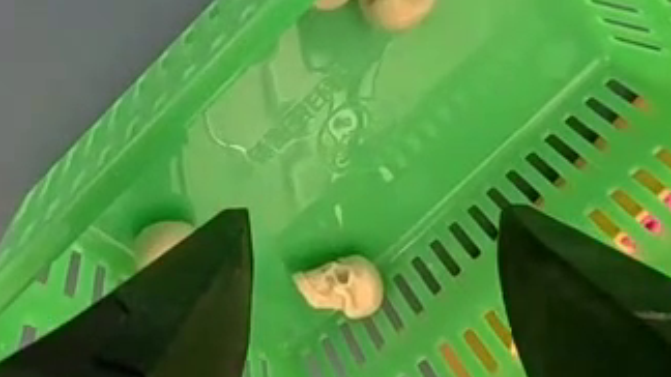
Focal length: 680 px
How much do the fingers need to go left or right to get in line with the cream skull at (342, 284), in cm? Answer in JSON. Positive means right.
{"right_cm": -0.2}
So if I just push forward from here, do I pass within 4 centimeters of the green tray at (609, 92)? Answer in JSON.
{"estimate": false}
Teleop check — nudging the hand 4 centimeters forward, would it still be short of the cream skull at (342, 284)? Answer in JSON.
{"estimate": true}
